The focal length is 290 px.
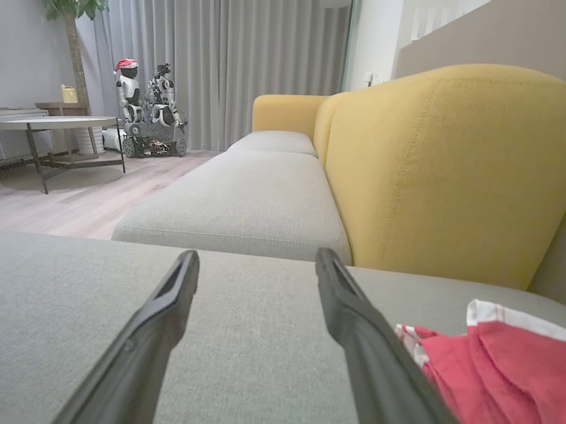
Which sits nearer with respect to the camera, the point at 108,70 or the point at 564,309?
the point at 564,309

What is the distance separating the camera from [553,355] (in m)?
0.19

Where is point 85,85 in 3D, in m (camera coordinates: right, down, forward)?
(-2.167, -1.397, 3.060)

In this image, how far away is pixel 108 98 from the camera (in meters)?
3.51

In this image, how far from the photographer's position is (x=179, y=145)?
3.38m

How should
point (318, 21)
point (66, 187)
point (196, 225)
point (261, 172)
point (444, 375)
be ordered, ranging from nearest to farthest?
point (444, 375)
point (196, 225)
point (261, 172)
point (66, 187)
point (318, 21)

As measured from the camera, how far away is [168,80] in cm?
332.5

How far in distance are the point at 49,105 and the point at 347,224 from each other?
9.929ft

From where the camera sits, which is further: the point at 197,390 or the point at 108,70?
the point at 108,70

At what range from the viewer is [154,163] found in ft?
9.54

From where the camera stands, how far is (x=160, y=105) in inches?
130.03

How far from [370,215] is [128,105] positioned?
3.65 meters

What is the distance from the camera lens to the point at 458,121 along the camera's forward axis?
0.47m

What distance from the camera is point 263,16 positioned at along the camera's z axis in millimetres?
3387

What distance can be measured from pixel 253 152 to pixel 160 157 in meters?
2.20

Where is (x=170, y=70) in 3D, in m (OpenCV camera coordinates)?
(-1.348, -1.700, 3.486)

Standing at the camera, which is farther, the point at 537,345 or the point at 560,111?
the point at 560,111

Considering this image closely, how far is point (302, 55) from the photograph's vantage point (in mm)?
3506

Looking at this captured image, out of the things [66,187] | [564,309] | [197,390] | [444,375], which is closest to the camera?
[444,375]

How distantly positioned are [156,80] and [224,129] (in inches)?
37.25

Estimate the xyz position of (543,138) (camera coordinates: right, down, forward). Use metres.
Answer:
(0.388, -0.110, 0.468)

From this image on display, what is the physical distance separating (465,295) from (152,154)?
340.2 cm

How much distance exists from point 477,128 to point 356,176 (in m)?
0.30
